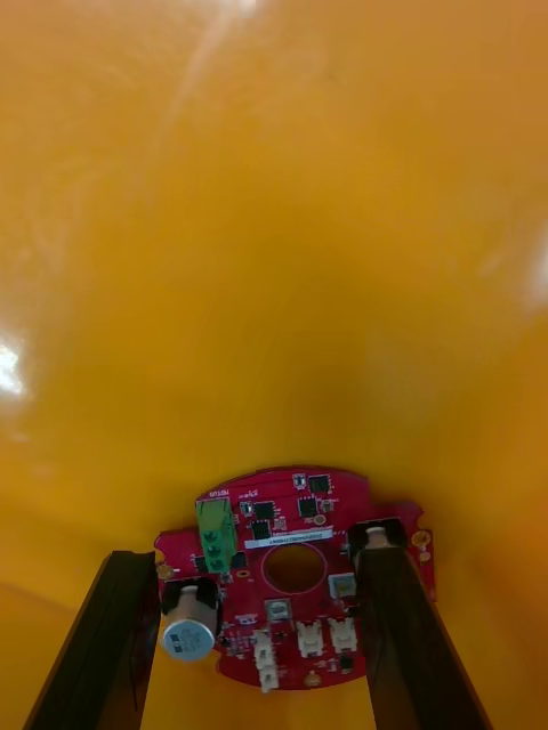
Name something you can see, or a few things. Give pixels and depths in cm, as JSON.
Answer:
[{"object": "circuit board", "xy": [291, 575], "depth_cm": 14.9}]

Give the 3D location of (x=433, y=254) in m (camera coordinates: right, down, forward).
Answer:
(0.042, -0.025, 0.111)

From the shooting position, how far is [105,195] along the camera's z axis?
0.103 meters

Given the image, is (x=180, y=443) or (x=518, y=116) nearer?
(x=518, y=116)

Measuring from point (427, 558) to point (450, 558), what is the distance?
1.4 centimetres

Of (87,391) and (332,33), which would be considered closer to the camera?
(332,33)

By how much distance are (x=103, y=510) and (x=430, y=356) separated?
0.111m

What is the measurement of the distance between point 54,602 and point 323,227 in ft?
0.520

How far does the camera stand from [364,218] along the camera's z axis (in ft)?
0.350

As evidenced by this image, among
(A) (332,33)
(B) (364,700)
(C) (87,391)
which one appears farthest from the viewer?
(B) (364,700)

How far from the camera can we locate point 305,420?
13.1 centimetres

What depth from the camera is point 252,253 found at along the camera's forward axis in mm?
110

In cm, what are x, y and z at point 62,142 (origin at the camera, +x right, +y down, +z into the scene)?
(-4.4, -4.7, 9.8)

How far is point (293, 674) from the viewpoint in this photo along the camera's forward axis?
15.9cm

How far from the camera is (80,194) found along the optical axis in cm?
10.3

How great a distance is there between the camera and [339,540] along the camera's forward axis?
143 millimetres

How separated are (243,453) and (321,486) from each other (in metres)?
0.026

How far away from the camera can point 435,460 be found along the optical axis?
13.7cm
